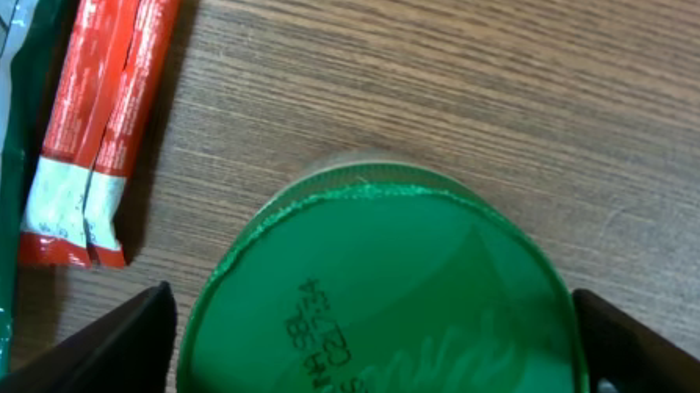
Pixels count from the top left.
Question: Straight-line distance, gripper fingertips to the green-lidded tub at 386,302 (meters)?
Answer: Around 0.018 m

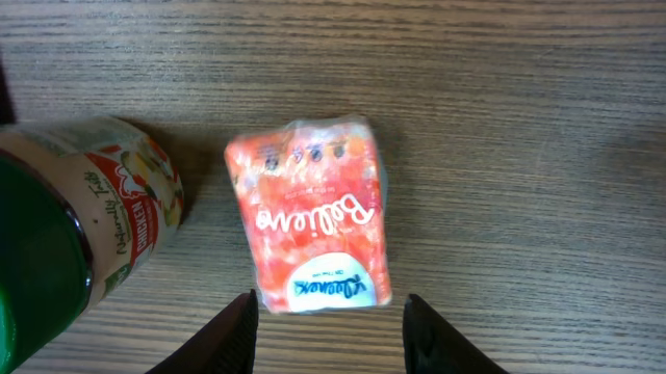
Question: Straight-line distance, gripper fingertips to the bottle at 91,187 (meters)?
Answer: Around 0.079 m

